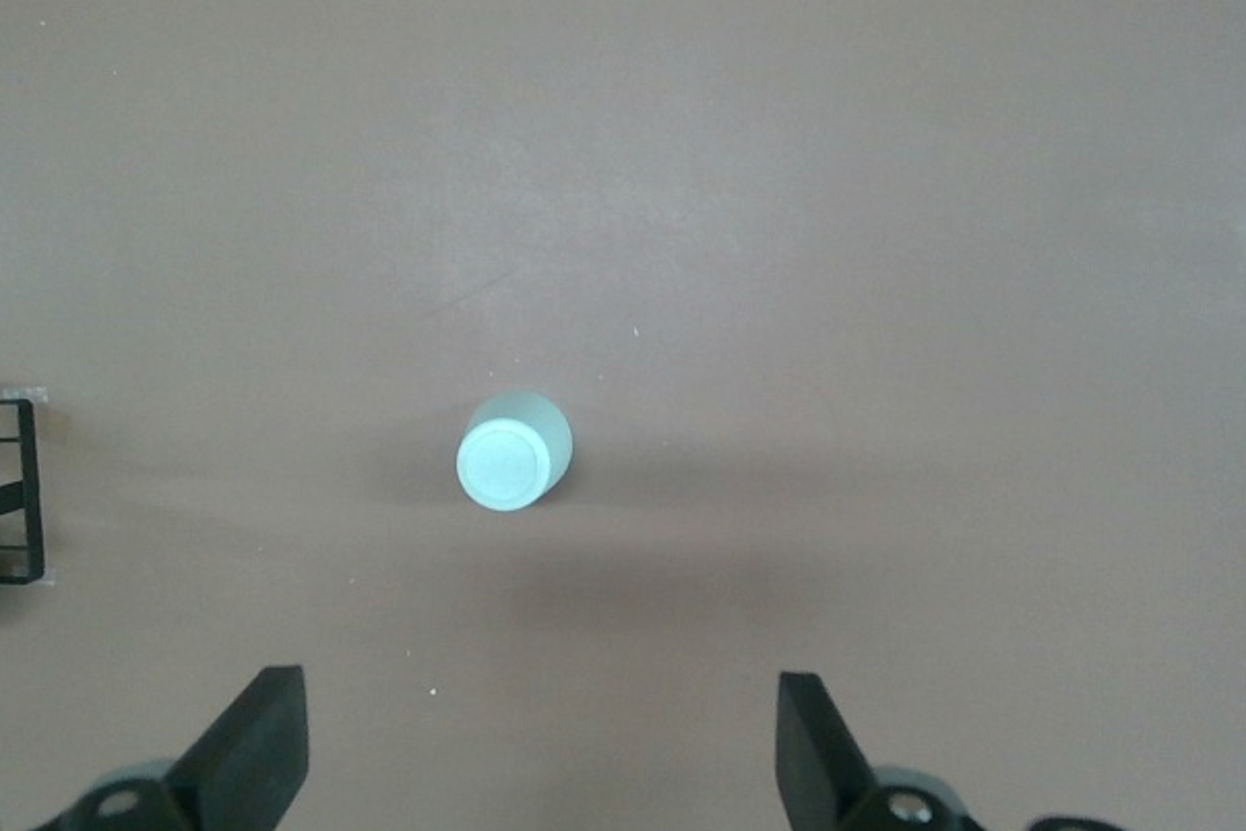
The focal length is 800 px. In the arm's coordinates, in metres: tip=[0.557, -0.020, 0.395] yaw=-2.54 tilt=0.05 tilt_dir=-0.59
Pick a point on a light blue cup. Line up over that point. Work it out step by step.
Light blue cup: at (517, 449)
Going straight down, the gripper lands at: (592, 444)
Gap right in the image ≈ -0.043 m
Gap up in the image ≈ 0.009 m
Image right, in the arm's axes = (cos(yaw), sin(yaw)) = (cos(-2.54), sin(-2.54)) = (-0.824, -0.566)
Image up, in the arm's axes = (-sin(yaw), cos(yaw)) = (0.566, -0.824)
Move = gap right × image right + gap up × image up = -0.043 × (-0.824, -0.566) + 0.009 × (0.566, -0.824) = (0.041, 0.017) m
New position = tip + move = (0.557, -0.020) + (0.041, 0.017) = (0.598, -0.003) m
Distance to move = √(0.041² + 0.017²) = 0.044 m
Lined up already (within 0.02 m)? 0.044 ≥ 0.02, so no
